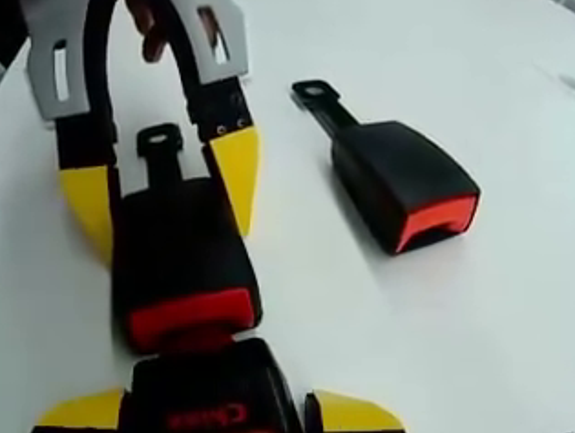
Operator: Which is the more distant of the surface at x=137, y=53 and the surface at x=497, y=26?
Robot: The surface at x=497, y=26
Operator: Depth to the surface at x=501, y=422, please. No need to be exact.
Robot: 119 millimeters
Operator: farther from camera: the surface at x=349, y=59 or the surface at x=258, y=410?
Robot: The surface at x=349, y=59
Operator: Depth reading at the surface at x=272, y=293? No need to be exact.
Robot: 157 millimeters
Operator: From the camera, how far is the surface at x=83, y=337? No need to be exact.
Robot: 136 millimeters
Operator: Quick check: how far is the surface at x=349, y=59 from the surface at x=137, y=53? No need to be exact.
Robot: 202 millimeters
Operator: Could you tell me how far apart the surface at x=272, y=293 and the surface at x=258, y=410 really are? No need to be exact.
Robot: 63 millimeters
